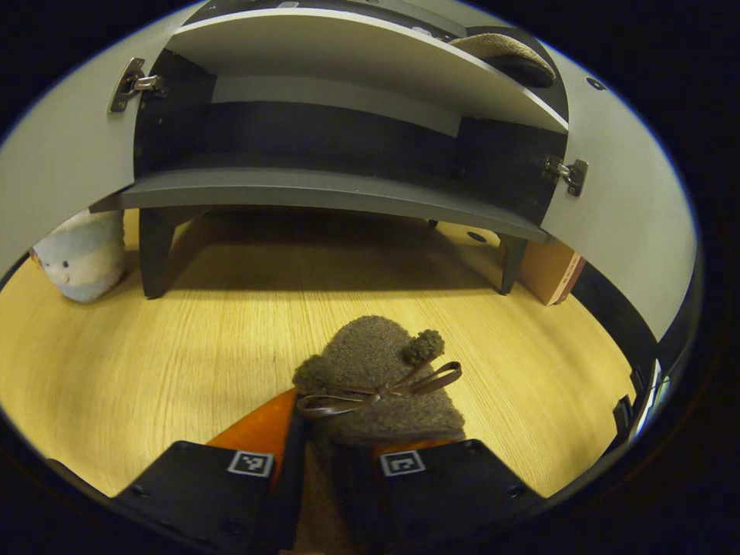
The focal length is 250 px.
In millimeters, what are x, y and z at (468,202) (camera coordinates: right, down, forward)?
(126, -104, 279)

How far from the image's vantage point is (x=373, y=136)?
42.0cm

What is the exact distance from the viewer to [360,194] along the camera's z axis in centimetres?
19.4

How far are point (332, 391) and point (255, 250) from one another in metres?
0.249

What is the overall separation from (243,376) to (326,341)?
0.265 feet

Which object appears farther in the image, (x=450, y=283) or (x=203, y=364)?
(x=450, y=283)

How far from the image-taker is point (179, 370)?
139 mm

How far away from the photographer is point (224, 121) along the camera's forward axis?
311 millimetres

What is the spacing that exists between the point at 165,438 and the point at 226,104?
545 millimetres

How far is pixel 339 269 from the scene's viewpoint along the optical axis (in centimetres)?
31.1

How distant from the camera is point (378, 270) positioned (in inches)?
13.01

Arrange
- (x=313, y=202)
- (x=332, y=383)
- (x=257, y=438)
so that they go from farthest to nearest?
(x=313, y=202), (x=332, y=383), (x=257, y=438)

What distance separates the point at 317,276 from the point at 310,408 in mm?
199

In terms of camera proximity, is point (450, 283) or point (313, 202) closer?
point (313, 202)

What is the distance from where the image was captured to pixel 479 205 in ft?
0.933

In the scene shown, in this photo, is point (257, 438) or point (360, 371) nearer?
point (257, 438)

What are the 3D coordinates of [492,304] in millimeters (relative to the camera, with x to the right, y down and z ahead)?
(181, 42, 330)

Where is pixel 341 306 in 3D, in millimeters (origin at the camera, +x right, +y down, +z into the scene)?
(-30, 34, 254)

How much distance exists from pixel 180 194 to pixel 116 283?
166mm

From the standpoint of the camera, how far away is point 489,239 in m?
0.584

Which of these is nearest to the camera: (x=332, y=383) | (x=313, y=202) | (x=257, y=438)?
(x=257, y=438)

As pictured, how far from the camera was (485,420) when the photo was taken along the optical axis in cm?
16.9

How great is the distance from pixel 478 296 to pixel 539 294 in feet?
0.556
